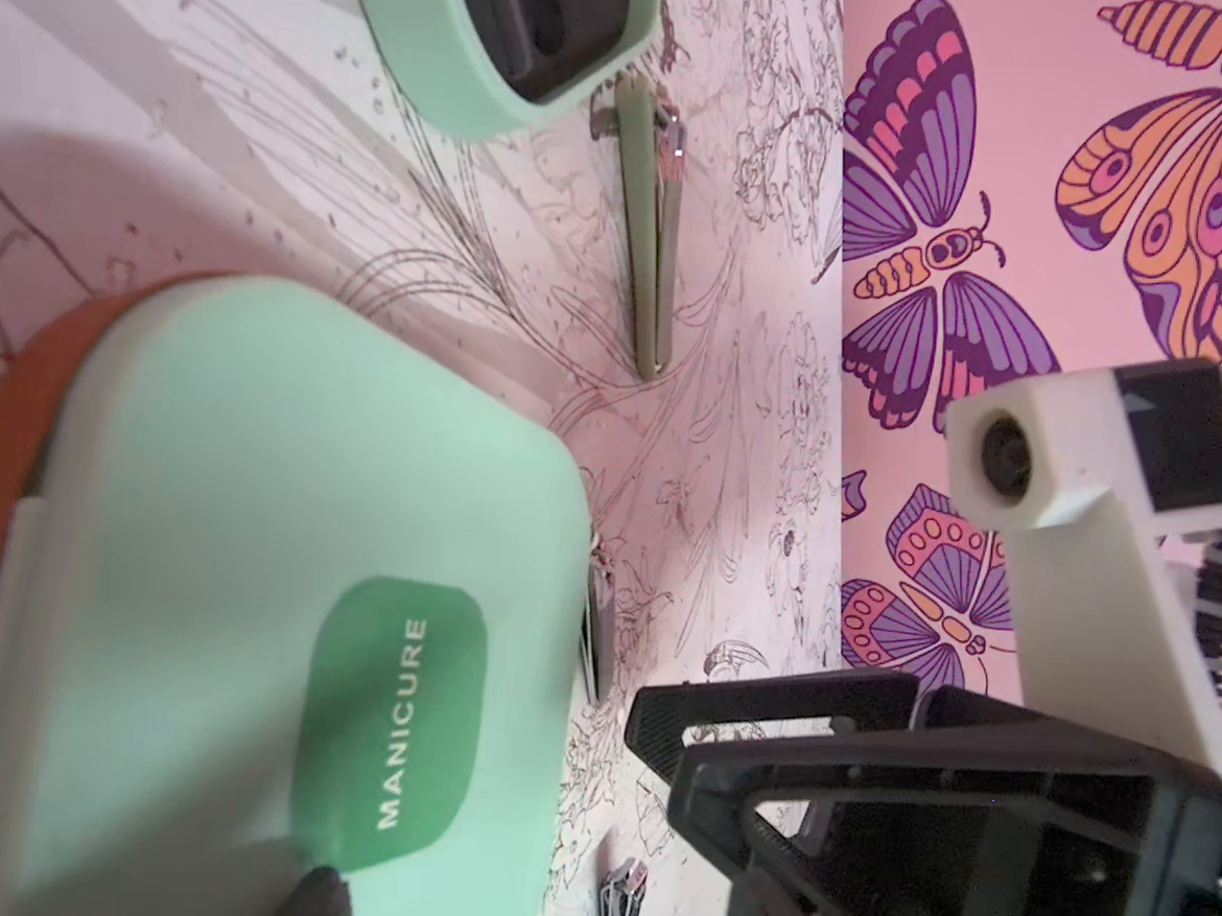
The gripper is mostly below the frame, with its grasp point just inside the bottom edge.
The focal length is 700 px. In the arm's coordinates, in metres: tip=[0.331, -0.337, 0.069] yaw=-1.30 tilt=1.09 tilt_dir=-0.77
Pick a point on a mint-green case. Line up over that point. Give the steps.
Mint-green case: at (297, 509)
Spot straight below the gripper: (391, 858)
Gap right in the image ≈ -0.020 m
Gap up in the image ≈ 0.051 m
Image right, in the arm's axes = (cos(yaw), sin(yaw)) = (cos(-1.30), sin(-1.30)) = (0.267, -0.964)
Image up, in the arm's axes = (-sin(yaw), cos(yaw)) = (0.964, 0.267)
Move = gap right · image right + gap up · image up = -0.020 · (0.267, -0.964) + 0.051 · (0.964, 0.267) = (0.044, 0.033) m
New position = tip + move = (0.331, -0.337) + (0.044, 0.033) = (0.375, -0.304) m
Distance to move = √(0.044² + 0.033²) = 0.055 m
Lined up before the move (within 0.02 m)? 0.055 ≥ 0.02, so no
